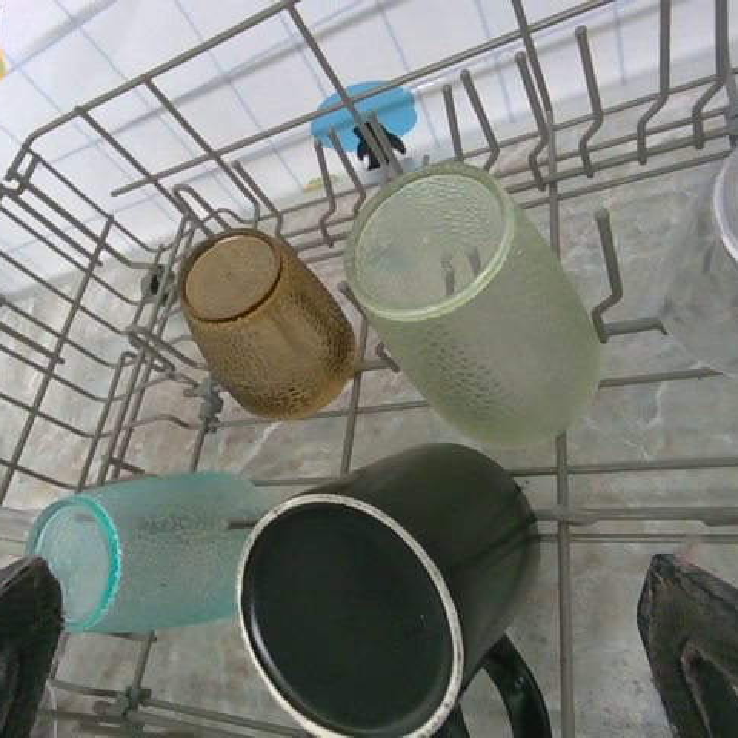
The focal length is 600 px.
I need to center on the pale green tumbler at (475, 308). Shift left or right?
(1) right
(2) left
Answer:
1
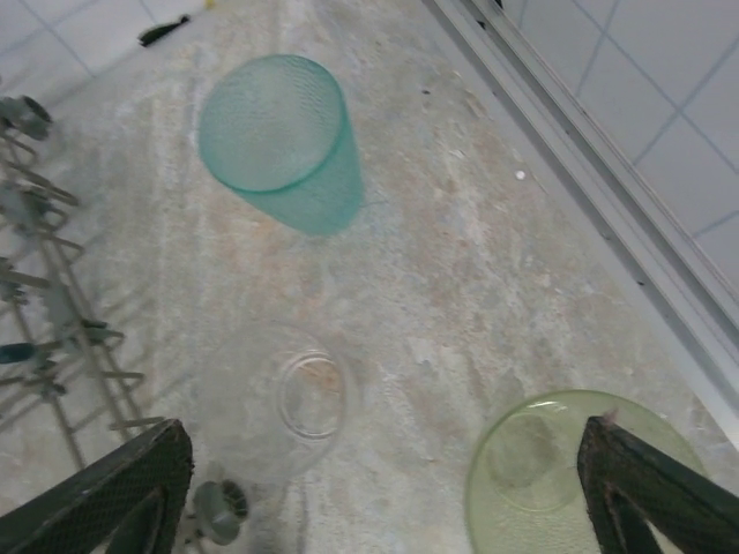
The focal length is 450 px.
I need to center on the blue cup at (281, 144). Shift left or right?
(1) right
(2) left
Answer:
2
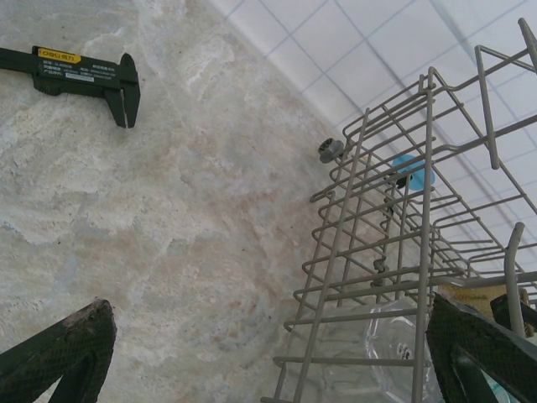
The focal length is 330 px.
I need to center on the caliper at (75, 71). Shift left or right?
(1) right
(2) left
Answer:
2
